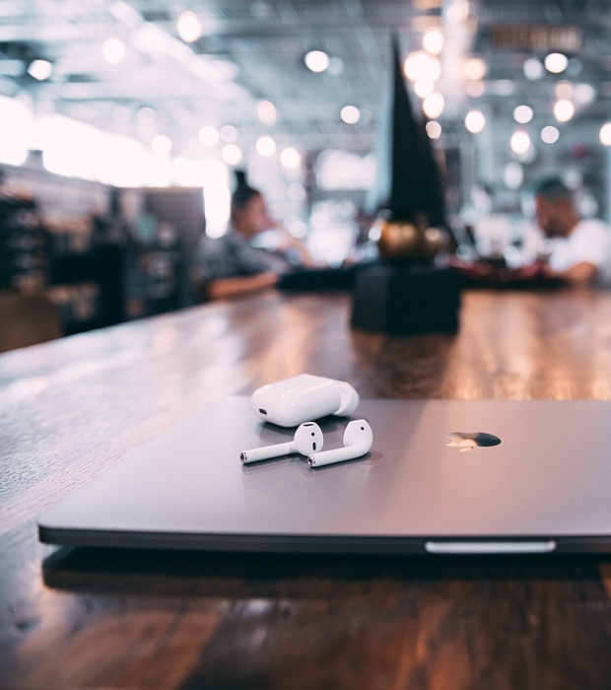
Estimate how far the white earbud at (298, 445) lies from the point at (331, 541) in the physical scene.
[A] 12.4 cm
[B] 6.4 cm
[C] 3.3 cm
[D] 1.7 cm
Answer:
[B] 6.4 cm
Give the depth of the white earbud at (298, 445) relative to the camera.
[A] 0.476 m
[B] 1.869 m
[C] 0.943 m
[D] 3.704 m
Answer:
[A] 0.476 m
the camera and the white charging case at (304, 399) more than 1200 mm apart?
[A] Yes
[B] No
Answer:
[B] No
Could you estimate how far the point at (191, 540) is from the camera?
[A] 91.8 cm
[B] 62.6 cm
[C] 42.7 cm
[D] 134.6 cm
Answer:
[C] 42.7 cm
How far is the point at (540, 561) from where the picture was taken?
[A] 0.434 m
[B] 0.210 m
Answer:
[A] 0.434 m
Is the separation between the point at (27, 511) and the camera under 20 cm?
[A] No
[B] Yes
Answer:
[A] No
